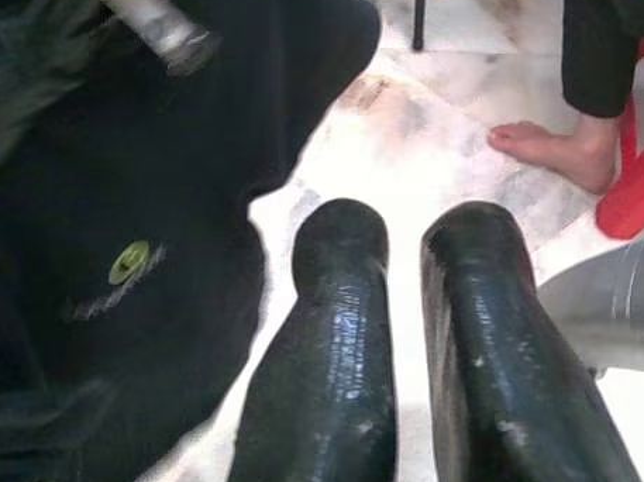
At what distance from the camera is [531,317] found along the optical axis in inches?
2.75

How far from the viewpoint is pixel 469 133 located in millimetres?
957

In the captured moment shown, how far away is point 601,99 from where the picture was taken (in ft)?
2.519

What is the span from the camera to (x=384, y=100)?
0.998m

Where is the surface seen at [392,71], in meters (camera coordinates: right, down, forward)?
(0.130, -0.313, 1.018)

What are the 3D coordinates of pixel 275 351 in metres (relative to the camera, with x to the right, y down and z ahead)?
(-0.006, 0.014, 0.075)

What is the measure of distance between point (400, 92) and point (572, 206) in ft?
1.175

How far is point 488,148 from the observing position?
943mm

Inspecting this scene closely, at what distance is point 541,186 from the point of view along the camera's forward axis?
90.6 cm

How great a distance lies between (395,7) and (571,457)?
3.686 feet

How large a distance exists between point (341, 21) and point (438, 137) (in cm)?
67.3

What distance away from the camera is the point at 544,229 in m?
0.883

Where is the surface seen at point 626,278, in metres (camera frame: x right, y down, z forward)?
(0.184, 0.023, 0.330)

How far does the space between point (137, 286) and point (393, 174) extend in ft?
2.183

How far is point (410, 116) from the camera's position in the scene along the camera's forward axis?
3.220ft

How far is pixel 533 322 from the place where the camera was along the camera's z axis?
7.0 cm

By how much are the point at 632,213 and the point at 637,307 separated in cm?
55.7

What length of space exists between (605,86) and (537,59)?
0.873ft
